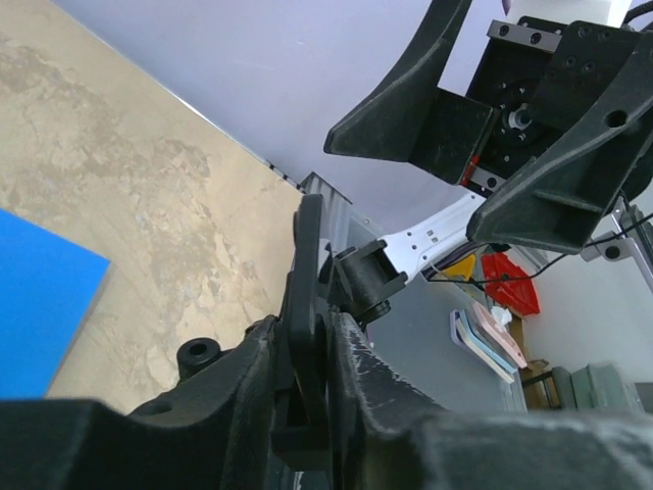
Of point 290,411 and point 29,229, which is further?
point 29,229

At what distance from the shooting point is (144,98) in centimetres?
61.9

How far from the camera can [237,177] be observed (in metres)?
0.667

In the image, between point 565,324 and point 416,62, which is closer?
point 416,62

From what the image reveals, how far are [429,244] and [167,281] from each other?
0.308 m

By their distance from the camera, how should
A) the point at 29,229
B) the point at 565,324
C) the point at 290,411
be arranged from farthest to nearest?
the point at 565,324 → the point at 29,229 → the point at 290,411

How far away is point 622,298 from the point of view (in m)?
2.529

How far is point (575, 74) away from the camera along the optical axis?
0.216m

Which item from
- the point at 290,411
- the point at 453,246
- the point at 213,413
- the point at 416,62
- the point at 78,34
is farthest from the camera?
the point at 78,34

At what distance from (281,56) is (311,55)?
4.7 cm

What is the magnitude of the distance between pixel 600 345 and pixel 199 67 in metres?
2.644

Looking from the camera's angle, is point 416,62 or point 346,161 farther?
point 346,161

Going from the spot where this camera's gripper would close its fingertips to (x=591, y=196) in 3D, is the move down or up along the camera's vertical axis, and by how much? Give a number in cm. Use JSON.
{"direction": "up", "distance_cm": 4.9}

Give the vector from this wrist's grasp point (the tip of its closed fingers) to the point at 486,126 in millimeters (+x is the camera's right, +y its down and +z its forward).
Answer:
(97, -95, 102)

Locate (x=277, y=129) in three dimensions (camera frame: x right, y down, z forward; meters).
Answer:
(-0.084, -0.197, 0.750)

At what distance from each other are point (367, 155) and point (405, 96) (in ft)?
0.130

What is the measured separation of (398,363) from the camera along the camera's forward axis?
2.219ft

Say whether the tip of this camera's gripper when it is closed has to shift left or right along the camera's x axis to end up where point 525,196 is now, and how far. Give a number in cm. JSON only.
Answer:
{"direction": "right", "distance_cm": 8.8}

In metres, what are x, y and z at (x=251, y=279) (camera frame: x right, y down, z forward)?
(-0.098, 0.045, 0.577)

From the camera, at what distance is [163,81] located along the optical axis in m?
0.713

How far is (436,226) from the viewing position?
545 mm

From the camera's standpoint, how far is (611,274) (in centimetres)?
267.0

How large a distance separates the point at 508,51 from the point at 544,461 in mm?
268

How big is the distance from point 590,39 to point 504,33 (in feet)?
0.161

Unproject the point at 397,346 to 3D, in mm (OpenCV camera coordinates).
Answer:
(113, 162, 697)

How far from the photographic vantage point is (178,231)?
536mm

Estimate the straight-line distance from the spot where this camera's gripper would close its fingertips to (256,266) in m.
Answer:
0.454
